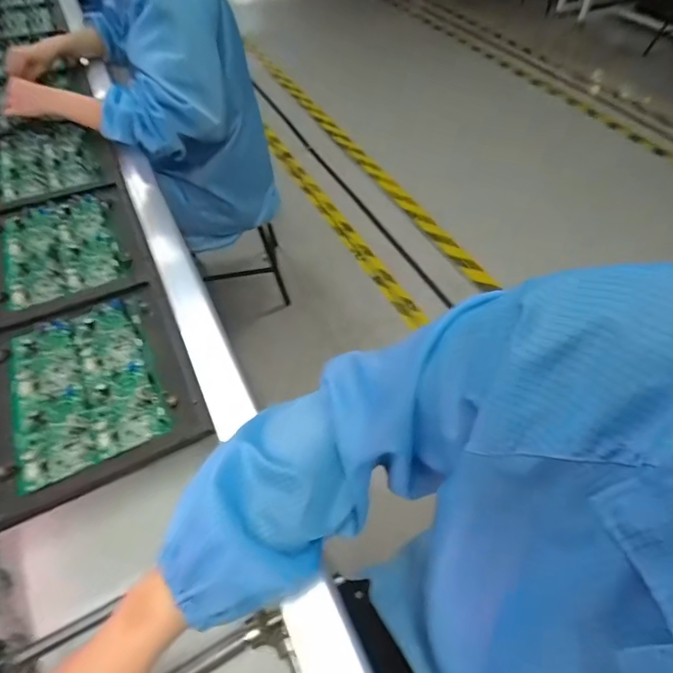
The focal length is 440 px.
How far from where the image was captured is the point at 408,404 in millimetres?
352

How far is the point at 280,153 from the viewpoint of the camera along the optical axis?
7.172 ft

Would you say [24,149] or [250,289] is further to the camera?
[250,289]

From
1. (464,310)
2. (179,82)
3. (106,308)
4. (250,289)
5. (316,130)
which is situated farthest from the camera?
(316,130)

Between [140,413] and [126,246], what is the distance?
11.54 inches

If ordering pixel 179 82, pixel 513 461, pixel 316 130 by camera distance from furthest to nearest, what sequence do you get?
pixel 316 130
pixel 179 82
pixel 513 461

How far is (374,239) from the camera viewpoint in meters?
1.765

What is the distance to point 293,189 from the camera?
1847 mm

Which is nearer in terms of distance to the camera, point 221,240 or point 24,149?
point 24,149

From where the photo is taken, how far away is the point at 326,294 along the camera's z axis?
1554mm

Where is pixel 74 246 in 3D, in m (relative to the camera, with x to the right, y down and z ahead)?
(-0.395, -0.139, 0.684)

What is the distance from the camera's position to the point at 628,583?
0.642 feet

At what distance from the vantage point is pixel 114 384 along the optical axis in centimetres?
54.4

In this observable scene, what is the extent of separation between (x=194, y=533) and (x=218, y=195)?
927mm

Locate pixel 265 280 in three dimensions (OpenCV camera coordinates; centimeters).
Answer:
(-24.0, -19.4, 150.6)

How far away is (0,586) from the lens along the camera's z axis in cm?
47.0

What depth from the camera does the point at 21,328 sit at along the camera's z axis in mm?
589

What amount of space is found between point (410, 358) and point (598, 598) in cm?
21.4

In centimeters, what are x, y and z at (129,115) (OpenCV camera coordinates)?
(-37.2, -39.8, 79.2)

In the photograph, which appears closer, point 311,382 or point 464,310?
point 464,310

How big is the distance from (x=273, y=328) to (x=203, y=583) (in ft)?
4.020

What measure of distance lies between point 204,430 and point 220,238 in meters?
0.849

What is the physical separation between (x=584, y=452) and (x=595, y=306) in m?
0.077
